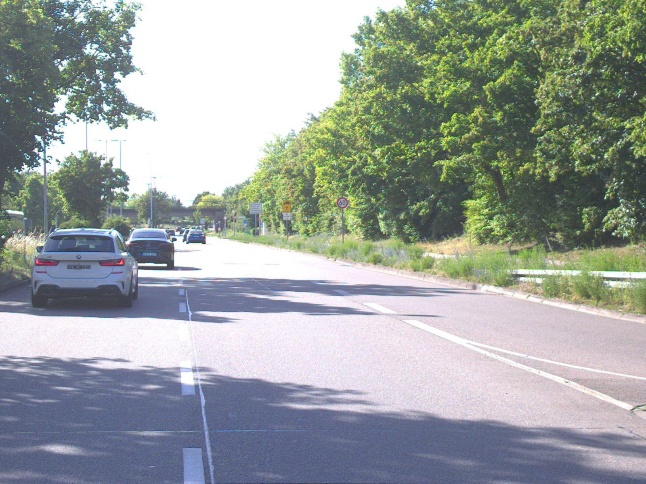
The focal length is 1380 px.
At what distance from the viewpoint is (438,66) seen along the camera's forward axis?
53.4 m

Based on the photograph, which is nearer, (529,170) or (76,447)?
(76,447)

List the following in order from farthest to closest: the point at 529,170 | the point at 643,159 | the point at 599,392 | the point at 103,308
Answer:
the point at 529,170
the point at 643,159
the point at 103,308
the point at 599,392

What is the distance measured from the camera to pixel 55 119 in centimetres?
3408

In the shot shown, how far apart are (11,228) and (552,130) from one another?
1824cm

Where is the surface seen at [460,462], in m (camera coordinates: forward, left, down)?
(8.99, -0.89, 1.42)

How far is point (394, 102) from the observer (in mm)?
53146

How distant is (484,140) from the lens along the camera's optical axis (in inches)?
1860

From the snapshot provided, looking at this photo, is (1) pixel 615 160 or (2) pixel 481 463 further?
(1) pixel 615 160

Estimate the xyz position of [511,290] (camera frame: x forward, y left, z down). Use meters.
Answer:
(31.80, -4.32, 1.10)

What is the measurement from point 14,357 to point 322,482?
809cm

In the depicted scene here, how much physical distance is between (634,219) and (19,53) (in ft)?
57.5

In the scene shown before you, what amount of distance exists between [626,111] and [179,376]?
103ft

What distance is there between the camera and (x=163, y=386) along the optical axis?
12915 mm

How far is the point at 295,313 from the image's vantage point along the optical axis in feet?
79.0

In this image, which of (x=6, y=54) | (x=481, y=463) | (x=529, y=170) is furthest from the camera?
(x=529, y=170)

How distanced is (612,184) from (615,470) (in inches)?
1399

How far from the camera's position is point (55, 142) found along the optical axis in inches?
1371

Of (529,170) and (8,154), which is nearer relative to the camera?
(8,154)

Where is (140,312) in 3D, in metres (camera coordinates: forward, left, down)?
(23.70, 3.14, 1.20)

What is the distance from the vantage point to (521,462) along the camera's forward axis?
9.02m

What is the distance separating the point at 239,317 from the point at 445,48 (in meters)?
33.3

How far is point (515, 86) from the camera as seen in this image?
46.0m
